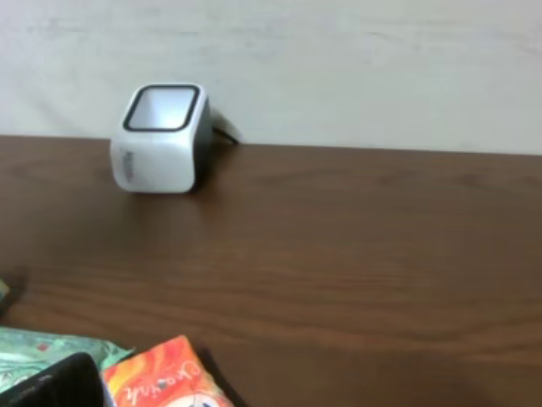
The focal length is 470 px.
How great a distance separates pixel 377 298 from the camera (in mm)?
350

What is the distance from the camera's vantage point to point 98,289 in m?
0.390

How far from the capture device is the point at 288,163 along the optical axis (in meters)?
0.574

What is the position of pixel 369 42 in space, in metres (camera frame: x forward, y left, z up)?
(0.542, -0.116, 0.186)

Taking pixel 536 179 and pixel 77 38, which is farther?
pixel 77 38

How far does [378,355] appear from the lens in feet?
0.989

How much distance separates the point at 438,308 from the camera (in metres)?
0.334

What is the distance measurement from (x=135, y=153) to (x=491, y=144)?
0.416m

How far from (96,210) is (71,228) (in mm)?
38

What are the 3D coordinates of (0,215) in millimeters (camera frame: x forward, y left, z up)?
(510, 268, -13)

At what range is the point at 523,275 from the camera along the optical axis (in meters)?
0.357

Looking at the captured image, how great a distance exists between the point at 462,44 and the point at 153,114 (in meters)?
0.354

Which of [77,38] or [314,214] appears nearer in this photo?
[314,214]

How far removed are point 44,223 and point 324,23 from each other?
0.365m

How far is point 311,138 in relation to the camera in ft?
2.017

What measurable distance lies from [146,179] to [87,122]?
21.7 centimetres

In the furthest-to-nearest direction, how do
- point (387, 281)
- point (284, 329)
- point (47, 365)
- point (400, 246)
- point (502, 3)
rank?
1. point (502, 3)
2. point (400, 246)
3. point (387, 281)
4. point (284, 329)
5. point (47, 365)

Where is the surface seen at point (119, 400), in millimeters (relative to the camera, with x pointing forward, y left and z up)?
(257, 79, -104)

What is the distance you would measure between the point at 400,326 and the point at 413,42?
0.349m

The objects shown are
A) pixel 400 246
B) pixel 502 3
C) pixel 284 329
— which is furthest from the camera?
pixel 502 3

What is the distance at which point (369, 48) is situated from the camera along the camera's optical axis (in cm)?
54.5

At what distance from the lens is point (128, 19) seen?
1.963ft

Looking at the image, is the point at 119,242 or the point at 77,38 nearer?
the point at 119,242
